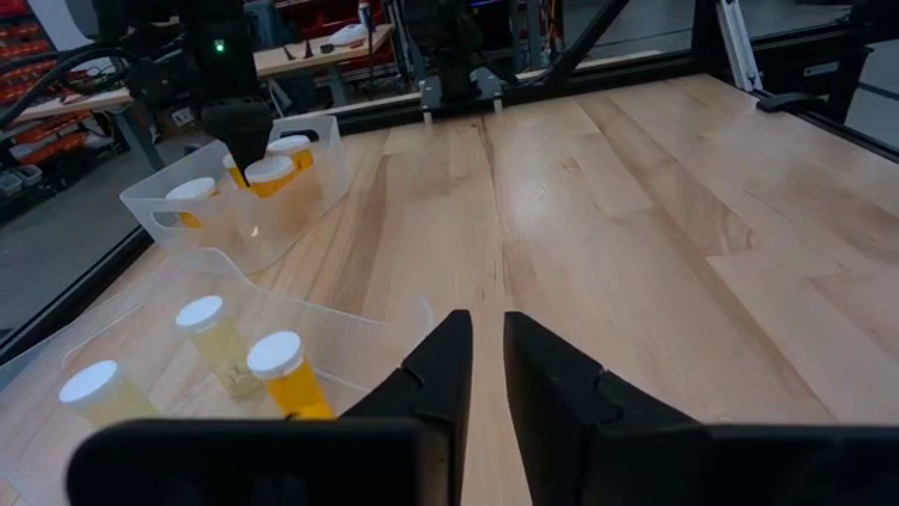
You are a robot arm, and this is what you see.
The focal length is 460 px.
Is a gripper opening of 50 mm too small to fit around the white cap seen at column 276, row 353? Nope.
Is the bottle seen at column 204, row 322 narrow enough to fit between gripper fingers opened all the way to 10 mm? Nope.
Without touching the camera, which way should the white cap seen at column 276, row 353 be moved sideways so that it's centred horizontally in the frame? Right.
